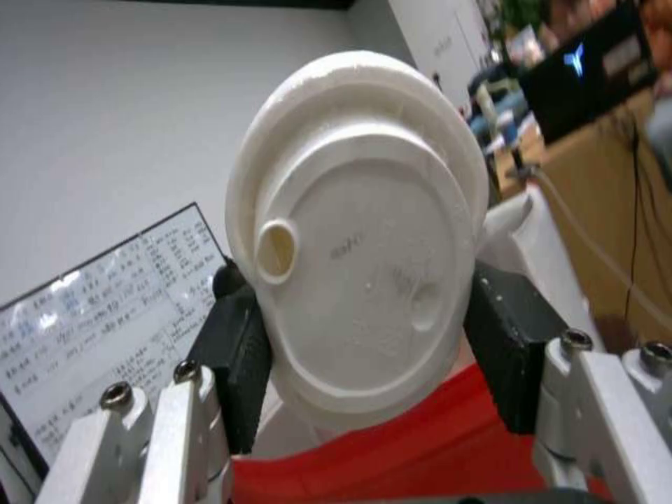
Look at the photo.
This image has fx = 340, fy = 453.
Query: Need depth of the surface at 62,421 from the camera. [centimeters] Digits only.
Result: 178.4
